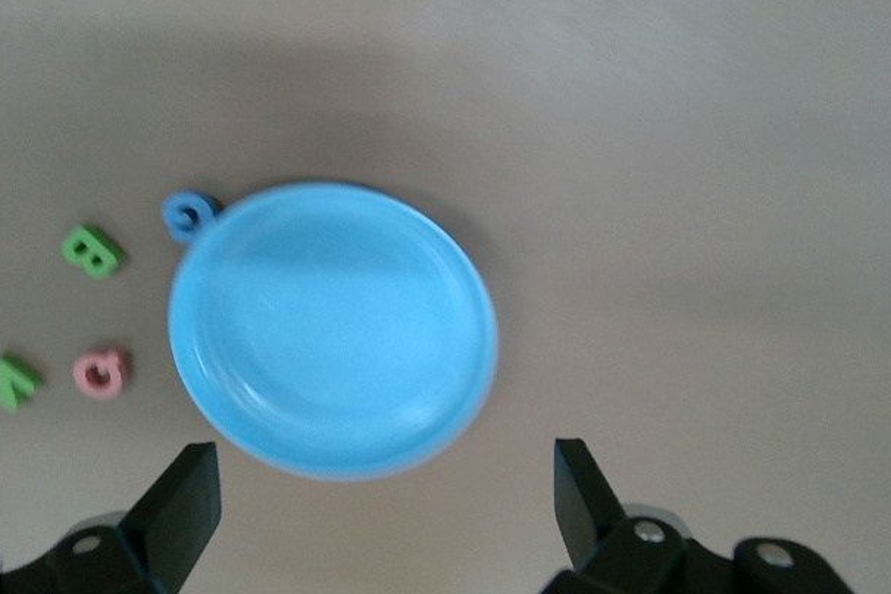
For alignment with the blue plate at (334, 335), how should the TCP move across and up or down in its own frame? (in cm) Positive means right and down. (-4.5, 2.3)
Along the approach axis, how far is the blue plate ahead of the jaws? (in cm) 20.1
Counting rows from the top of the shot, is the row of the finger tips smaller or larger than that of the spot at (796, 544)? smaller
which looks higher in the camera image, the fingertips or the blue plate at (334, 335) the blue plate at (334, 335)
